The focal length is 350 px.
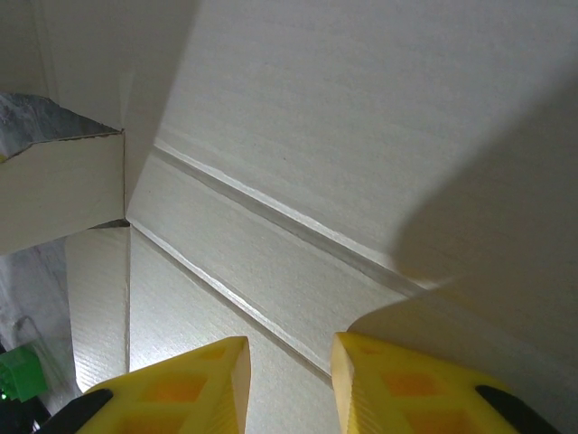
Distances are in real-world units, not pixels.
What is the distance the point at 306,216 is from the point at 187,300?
7.0cm

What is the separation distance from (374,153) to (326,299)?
0.04 metres

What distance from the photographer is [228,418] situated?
0.223ft

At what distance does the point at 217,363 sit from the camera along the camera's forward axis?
0.07 m

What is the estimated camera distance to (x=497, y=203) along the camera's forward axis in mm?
65

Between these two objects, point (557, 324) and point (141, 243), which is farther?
point (141, 243)

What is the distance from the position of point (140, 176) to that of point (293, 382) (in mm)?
94

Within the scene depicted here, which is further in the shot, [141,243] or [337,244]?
[141,243]

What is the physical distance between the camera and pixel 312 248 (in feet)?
0.31

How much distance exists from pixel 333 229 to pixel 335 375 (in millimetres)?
41

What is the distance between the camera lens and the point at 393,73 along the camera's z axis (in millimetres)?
71

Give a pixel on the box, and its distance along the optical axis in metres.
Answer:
[361, 136], 0.078 metres

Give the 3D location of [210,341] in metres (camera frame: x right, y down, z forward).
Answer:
(-0.030, 0.047, 0.133)

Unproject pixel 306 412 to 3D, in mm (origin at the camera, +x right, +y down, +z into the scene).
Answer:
(5, 61, 110)

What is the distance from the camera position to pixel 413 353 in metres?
0.08

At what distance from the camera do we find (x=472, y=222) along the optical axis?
2.68 inches

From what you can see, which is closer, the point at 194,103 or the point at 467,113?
the point at 467,113

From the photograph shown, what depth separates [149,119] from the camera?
12.5cm
